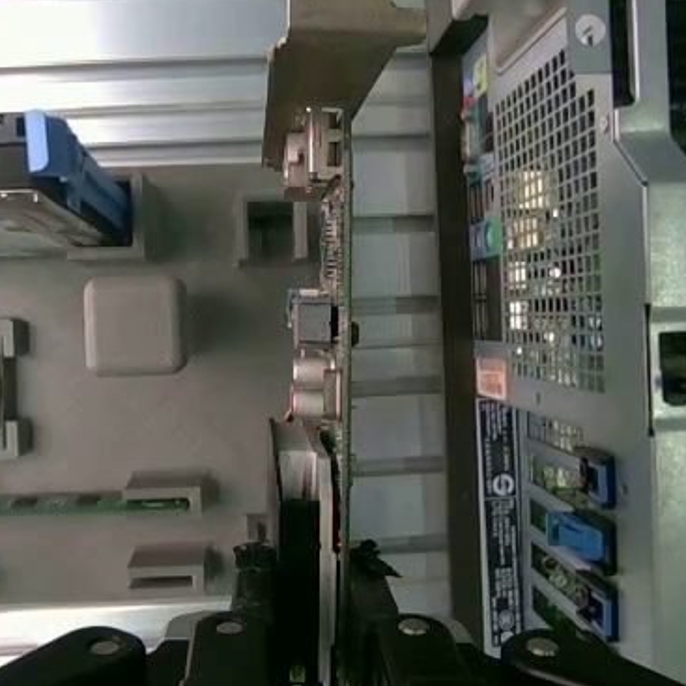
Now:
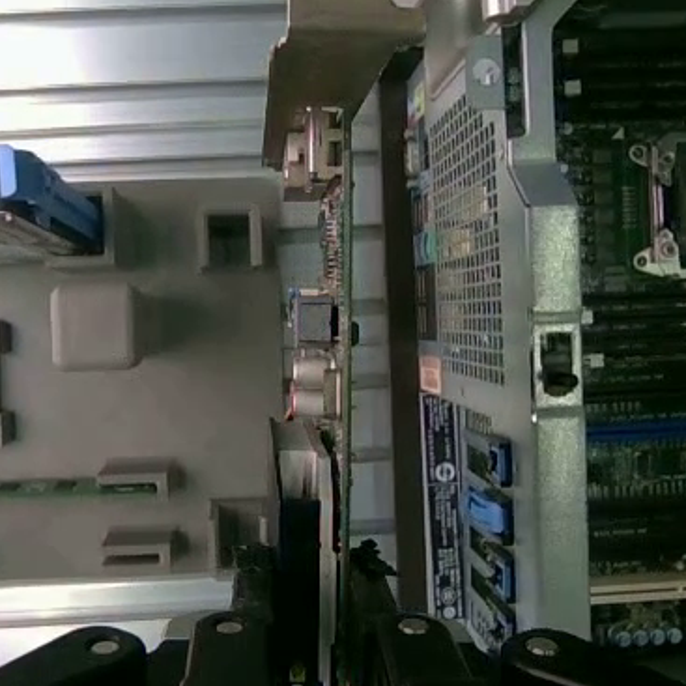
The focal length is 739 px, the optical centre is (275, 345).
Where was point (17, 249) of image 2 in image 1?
[39, 238]
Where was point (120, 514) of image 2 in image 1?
[148, 532]
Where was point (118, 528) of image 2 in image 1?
[146, 547]
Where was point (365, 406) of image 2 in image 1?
[410, 412]
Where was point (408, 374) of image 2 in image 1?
[464, 378]
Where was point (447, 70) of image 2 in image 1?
[519, 39]
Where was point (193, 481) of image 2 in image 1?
[228, 495]
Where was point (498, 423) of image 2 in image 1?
[594, 435]
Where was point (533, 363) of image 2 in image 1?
[650, 367]
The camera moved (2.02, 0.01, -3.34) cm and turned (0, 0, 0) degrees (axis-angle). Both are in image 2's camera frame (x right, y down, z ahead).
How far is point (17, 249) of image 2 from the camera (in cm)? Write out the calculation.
Same point in image 1: (39, 238)
Lens distortion: small
With the camera's turn undone = (39, 238) rotated by (0, 0, 0) degrees = (39, 238)
Shift in x = 39 − 17 = 22 px
Pixels from centre = 39 − 275 = -236 px
Depth = (focal length × move right − pixels from centre × move ahead) ÷ shift = (739 × 2.02 − (-236) × (-3.34)) ÷ 22 = (1492.78 − 788.24) ÷ 22 = 704.54 ÷ 22 = 32.0 cm
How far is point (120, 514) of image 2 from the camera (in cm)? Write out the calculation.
Same point in image 1: (148, 532)
Lens distortion: small
With the camera's turn undone = (148, 532) rotated by (0, 0, 0) degrees = (148, 532)
Shift in x = 148 − 120 = 28 px
Pixels from centre = 148 − 275 = -127 px
Depth = (focal length × move right − pixels from centre × move ahead) ÷ shift = (739 × 2.02 − (-127) × (-3.34)) ÷ 28 = (1492.78 − 424.18) ÷ 28 = 1068.6 ÷ 28 = 38.2 cm
